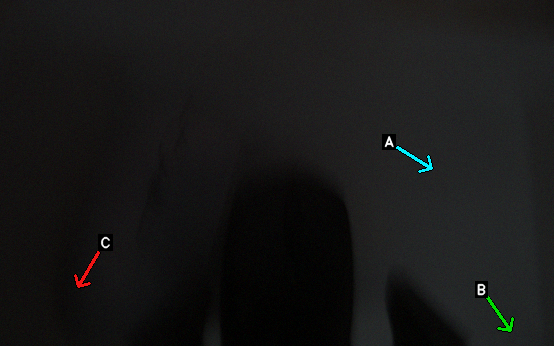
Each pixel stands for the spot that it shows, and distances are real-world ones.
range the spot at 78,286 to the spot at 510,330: 0.220 m
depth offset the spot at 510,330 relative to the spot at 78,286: 0.035 m
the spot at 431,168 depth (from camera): 0.137 m
